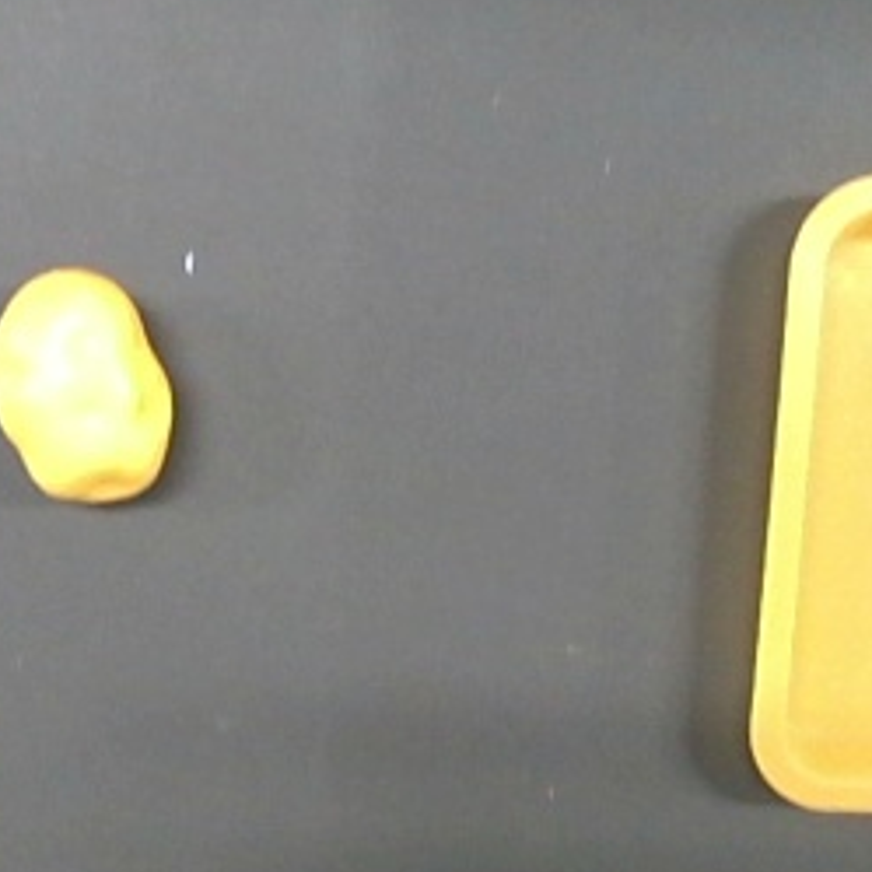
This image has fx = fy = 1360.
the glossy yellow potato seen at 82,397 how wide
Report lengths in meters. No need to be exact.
0.07 m.
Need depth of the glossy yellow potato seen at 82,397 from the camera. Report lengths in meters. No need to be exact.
0.52 m.
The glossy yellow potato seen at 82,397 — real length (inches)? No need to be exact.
4 in.
